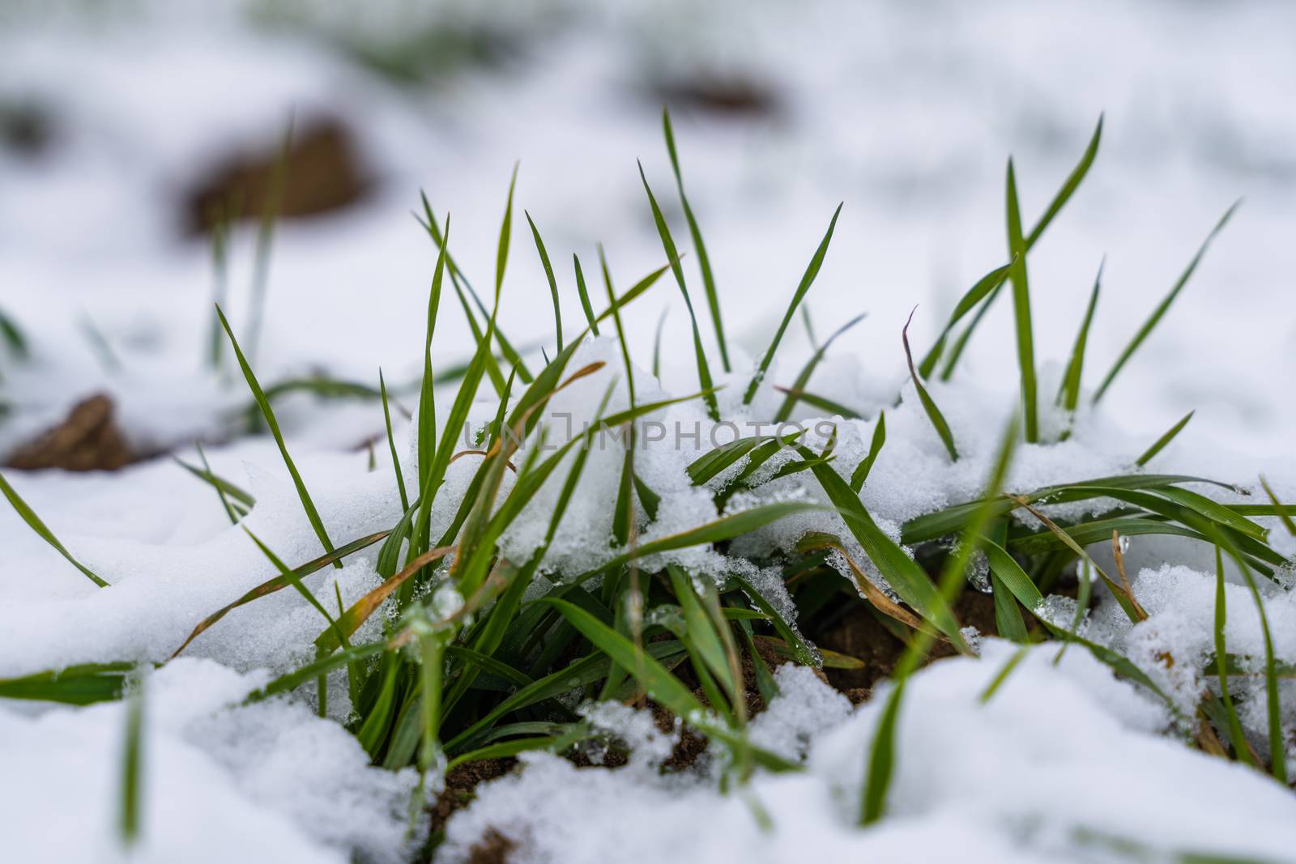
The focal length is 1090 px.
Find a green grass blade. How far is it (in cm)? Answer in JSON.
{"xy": [926, 636], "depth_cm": 18.0}
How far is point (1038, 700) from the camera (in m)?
0.189
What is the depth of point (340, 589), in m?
0.243
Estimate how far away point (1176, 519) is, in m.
0.244
